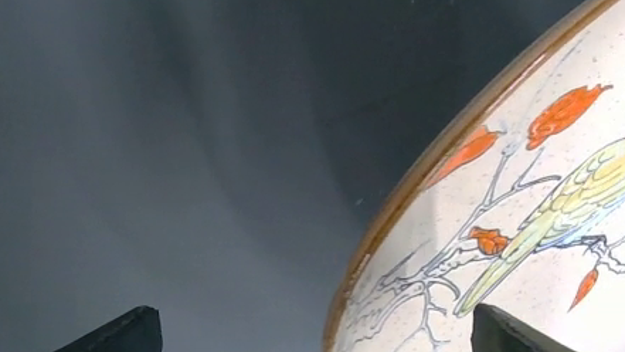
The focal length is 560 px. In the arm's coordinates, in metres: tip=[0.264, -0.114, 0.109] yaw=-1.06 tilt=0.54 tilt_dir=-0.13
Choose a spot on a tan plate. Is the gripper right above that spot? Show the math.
Tan plate: pixel (569, 205)
Spot straight below the gripper: (239, 201)
Gap right in the image ≈ 0.095 m
Gap up in the image ≈ 0.014 m
Image right, in the arm's axes = (cos(yaw), sin(yaw)) = (cos(-1.06), sin(-1.06)) = (0.489, -0.872)
Image up, in the arm's axes = (-sin(yaw), cos(yaw)) = (0.872, 0.489)
Move = gap right * image right + gap up * image up = 0.095 * (0.489, -0.872) + 0.014 * (0.872, 0.489) = (0.059, -0.076) m
New position = tip + move = (0.264, -0.114) + (0.059, -0.076) = (0.323, -0.190) m
Length of the move = sqrt(0.059^2 + (-0.076)^2) = 0.096 m
Lined up (within 0.02 m)? 0.096 >= 0.02, so no
